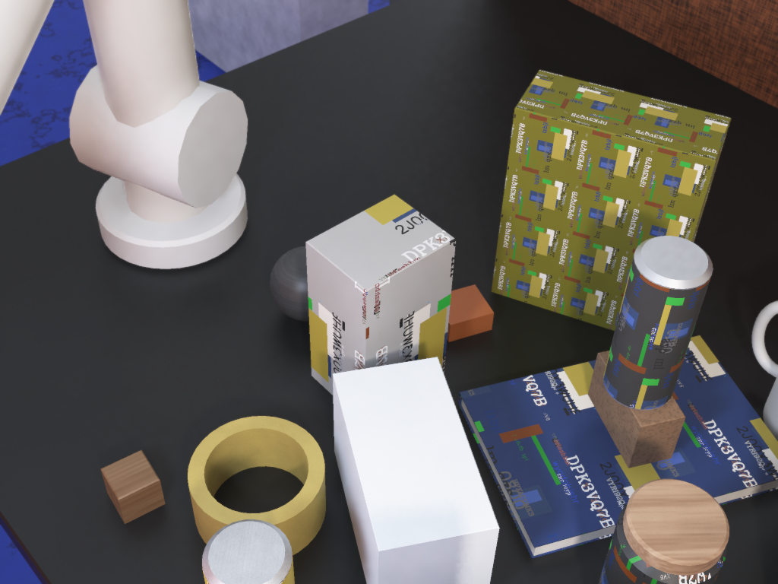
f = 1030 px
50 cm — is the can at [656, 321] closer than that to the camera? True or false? false
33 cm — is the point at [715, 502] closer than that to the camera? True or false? false
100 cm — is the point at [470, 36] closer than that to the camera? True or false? false
